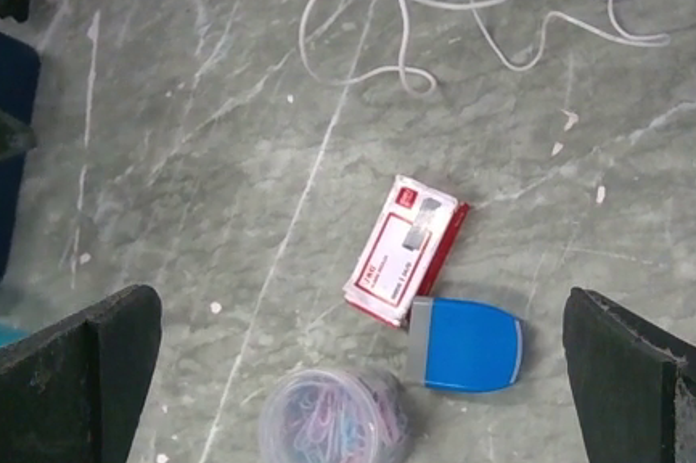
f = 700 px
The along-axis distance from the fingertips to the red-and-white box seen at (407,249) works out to 5.2 inches.
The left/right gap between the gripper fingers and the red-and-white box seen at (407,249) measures 0.6 inches right.
